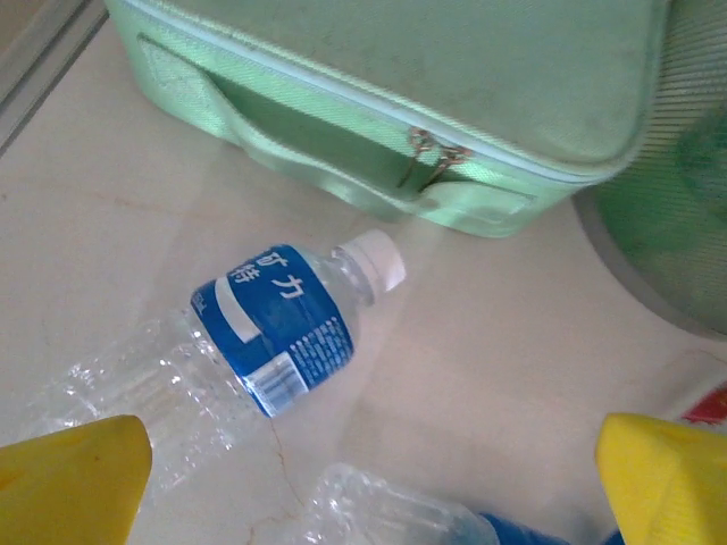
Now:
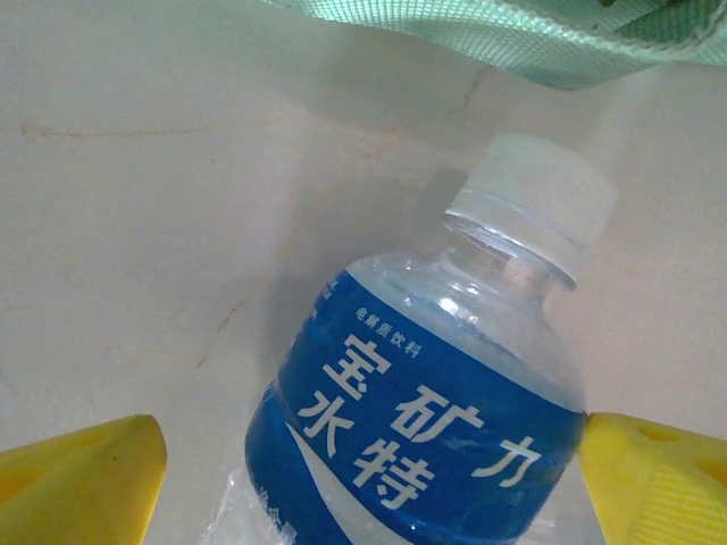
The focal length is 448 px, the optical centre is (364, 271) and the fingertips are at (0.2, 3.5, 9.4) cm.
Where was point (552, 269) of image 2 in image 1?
[367, 285]
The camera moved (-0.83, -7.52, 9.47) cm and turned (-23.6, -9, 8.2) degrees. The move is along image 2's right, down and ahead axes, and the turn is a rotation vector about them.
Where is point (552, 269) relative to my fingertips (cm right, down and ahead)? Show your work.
Same point in image 1: (367, 285)
Lens distortion: small
With the camera's turn undone = (367, 285) rotated by (23.6, 9, -8.2) degrees = (430, 85)
Disparity in y = 85 − 269 = -184 px
Pixels from centre = 85 − 271 = -186 px
Depth = (focal length × move down − pixels from centre × move ahead) ÷ disparity = (448 × (-7.52) − (-186) × 9.47) ÷ (-184) = (-3368.96 − (-1761.42)) ÷ (-184) = -1607.54 ÷ (-184) = 8.7 cm
Right of the camera = (x − centre x) × depth ÷ focal length = (552 − 364) × 8.7 ÷ 448 = 3.7 cm
Down from the camera = (y − centre y) × depth ÷ focal length = (269 − 271) × 8.7 ÷ 448 = 0.0 cm
From the fingertips = (right, down, depth) − fingertips = (3.7, 0.0, 8.7) − (0.2, 3.5, 9.4) = (3.5, -3.5, -0.7) cm
Between the fingers? no
